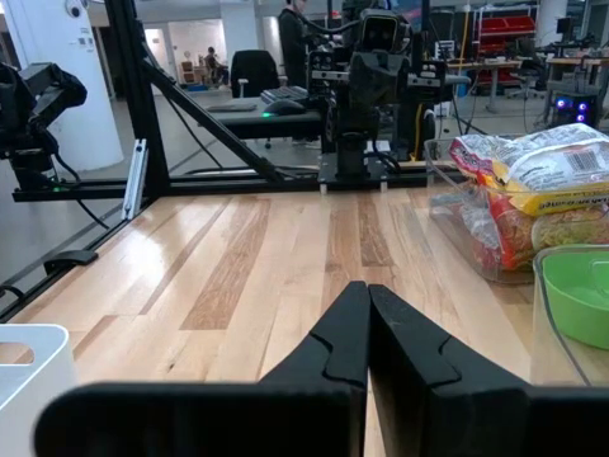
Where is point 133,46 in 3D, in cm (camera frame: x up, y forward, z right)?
(29.7, 69.2, -27.7)

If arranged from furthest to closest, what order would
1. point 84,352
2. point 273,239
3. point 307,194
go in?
point 307,194 → point 273,239 → point 84,352

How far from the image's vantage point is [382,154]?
77.8cm

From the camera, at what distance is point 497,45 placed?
4625 millimetres

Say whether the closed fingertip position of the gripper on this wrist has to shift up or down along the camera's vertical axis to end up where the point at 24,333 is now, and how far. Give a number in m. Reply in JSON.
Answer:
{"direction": "down", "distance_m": 0.048}

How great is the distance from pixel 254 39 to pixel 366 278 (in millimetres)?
4547

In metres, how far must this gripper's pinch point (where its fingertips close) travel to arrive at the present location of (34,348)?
0.267

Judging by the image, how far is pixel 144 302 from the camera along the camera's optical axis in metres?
0.447

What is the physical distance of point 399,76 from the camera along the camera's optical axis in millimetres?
517

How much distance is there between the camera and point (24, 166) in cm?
79.8

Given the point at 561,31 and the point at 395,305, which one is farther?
the point at 561,31

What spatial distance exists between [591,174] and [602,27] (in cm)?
542.7

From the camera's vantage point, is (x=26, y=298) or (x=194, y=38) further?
(x=194, y=38)

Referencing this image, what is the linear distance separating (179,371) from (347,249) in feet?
0.849

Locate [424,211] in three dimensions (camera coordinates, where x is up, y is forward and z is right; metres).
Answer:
(0.026, 0.632, 0.188)

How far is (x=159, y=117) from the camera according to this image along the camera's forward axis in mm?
821

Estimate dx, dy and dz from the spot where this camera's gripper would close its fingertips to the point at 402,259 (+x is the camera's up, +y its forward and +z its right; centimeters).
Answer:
(-1.8, 38.5, 10.2)

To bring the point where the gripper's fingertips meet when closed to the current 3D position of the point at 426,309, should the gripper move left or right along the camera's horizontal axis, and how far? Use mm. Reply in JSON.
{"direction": "right", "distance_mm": 102}

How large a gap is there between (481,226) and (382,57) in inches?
9.82

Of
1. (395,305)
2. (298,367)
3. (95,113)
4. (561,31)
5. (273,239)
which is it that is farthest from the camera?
(561,31)

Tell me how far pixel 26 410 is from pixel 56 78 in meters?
0.936

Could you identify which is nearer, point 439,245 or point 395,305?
point 395,305

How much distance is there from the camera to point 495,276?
424 mm

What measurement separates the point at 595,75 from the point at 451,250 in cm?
544.6

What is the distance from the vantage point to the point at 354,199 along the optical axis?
0.704 m

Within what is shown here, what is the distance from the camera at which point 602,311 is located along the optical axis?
0.299m

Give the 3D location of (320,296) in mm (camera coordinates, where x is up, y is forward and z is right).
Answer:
(-71, 433, 17)
